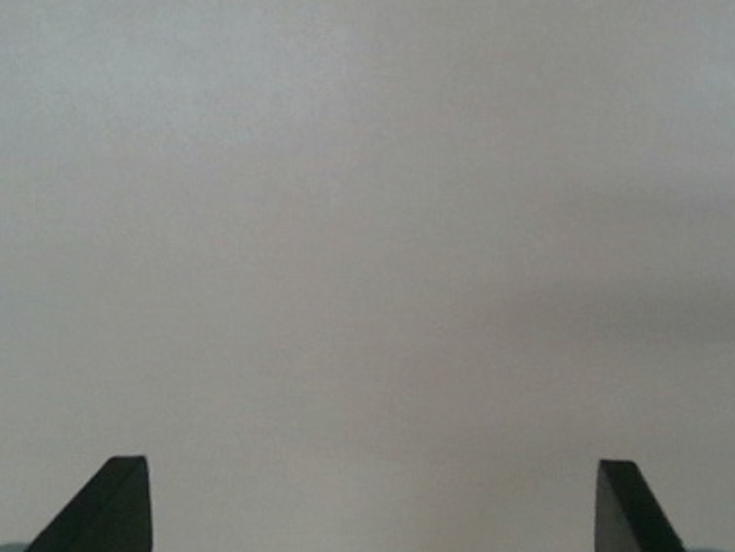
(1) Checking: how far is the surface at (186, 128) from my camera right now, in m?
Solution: 0.629 m
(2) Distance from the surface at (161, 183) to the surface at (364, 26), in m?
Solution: 0.213 m
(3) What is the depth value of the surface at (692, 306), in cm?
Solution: 62.7 cm
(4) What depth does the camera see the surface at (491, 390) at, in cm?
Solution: 65.7 cm
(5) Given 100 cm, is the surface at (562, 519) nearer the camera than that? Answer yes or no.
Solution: Yes
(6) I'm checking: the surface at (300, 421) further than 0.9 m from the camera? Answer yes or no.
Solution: No
